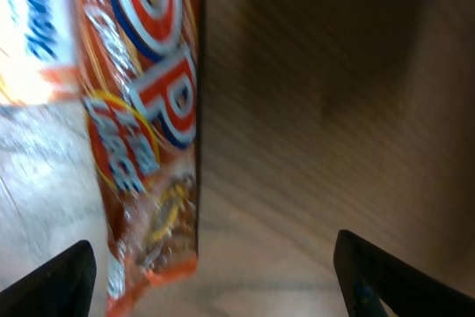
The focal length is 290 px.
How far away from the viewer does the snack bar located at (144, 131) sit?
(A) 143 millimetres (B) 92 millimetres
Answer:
B
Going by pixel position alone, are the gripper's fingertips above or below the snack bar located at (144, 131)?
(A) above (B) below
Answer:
B
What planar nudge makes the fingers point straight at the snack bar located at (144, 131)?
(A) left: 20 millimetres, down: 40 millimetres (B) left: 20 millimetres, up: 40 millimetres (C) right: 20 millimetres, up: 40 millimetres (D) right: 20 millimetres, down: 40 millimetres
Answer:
B
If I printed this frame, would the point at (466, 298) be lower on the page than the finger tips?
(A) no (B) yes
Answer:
B
